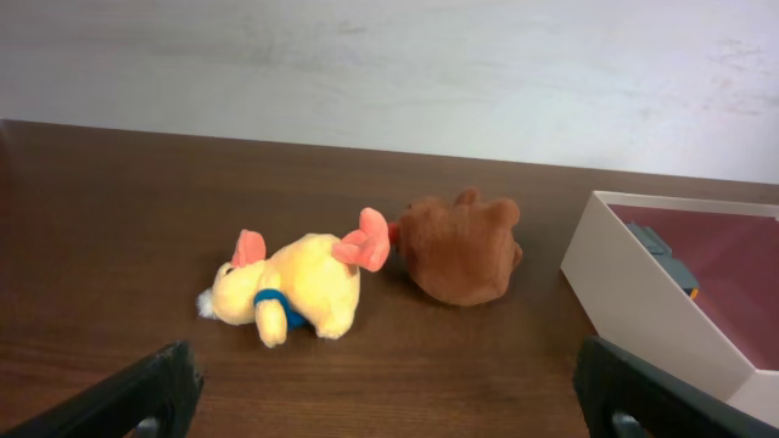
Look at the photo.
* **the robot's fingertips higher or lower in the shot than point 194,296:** Lower
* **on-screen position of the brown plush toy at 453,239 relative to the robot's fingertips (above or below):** Above
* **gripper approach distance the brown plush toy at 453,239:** 217 mm
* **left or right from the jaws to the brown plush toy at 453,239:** Right
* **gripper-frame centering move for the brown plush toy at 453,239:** Right by 51 mm / down by 86 mm
